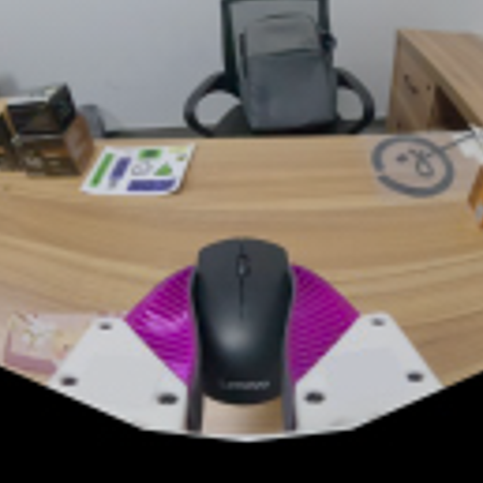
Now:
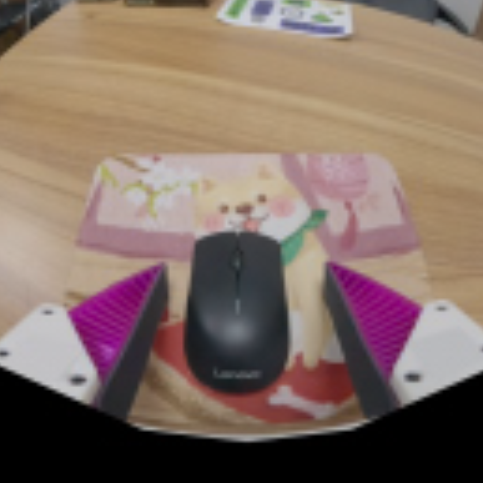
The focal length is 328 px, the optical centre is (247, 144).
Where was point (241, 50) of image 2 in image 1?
[93, 222]
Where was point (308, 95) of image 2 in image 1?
[128, 260]
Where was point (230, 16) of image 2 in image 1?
[92, 186]
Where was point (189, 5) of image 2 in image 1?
[67, 176]
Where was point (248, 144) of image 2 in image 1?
[83, 305]
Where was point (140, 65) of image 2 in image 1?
[30, 242]
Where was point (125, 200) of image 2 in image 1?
[22, 340]
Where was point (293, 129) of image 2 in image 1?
[112, 292]
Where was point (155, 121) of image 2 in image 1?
[36, 289]
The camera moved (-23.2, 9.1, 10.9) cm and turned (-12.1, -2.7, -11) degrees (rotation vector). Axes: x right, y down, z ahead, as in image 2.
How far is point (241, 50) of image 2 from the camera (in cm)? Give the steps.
Same point in image 1: (93, 222)
Lens distortion: too large to triangulate
Depth by eye ≈ 40.0 cm
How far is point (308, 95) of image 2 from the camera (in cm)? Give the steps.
Same point in image 1: (128, 260)
Lens distortion: too large to triangulate
Depth by eye ≈ 34.2 cm
